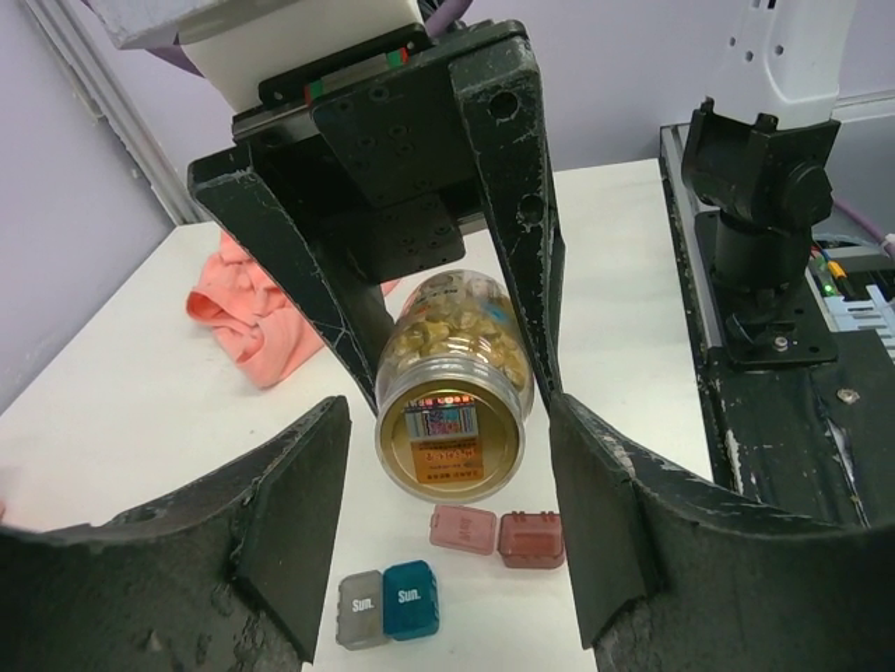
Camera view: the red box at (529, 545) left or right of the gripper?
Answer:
That's right.
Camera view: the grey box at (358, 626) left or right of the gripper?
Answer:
That's left.
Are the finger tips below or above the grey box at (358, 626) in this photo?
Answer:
In the photo, the finger tips are above the grey box at (358, 626).
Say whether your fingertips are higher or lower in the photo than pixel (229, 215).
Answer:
In the photo, the fingertips appear lower than pixel (229, 215).
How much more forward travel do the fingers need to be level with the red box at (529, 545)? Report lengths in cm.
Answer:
Something like 3 cm.
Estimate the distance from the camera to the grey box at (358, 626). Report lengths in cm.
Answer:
Depth: 31 cm.
